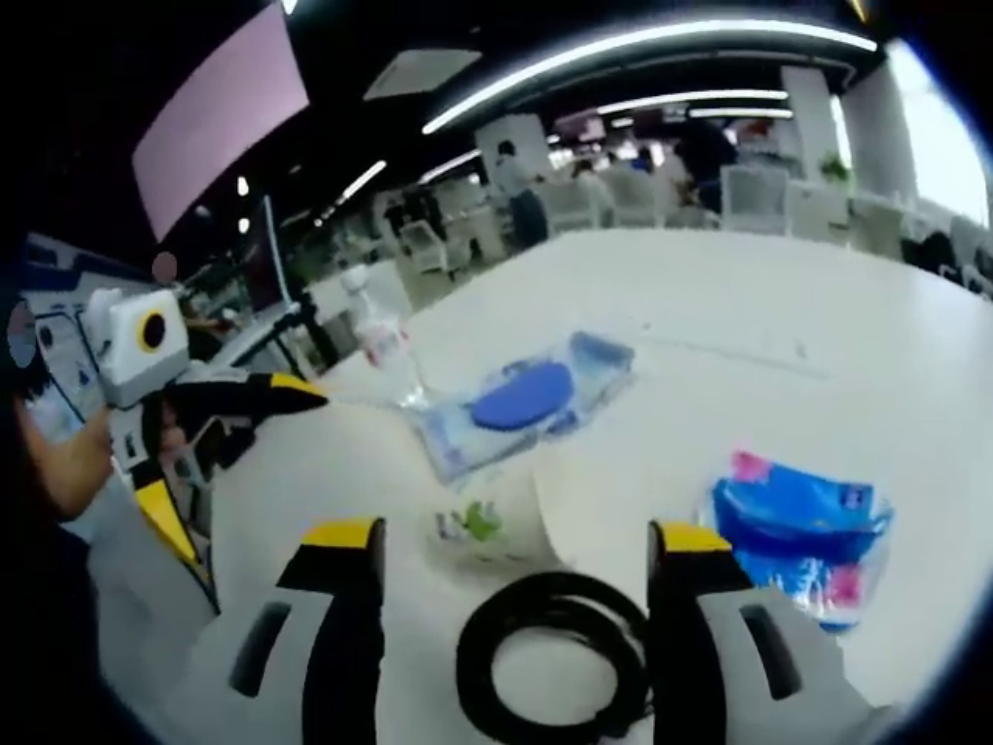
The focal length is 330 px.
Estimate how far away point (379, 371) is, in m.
0.358
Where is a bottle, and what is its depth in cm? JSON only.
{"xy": [380, 332], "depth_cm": 33.8}
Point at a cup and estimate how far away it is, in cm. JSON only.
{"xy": [500, 522], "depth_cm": 16.0}
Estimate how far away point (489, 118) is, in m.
4.105
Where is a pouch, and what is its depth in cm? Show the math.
Position in the image: (528, 401)
Opposite edges: (427, 450), (633, 354)
Size in the image = √((633 - 427)² + (450 - 354)²) = 227 px
Physical size ≈ 21.4 cm
Distance from the camera = focal length · physical size / size in the image = 330 · 21.4 / 227 = 31.1 cm
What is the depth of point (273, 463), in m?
0.372
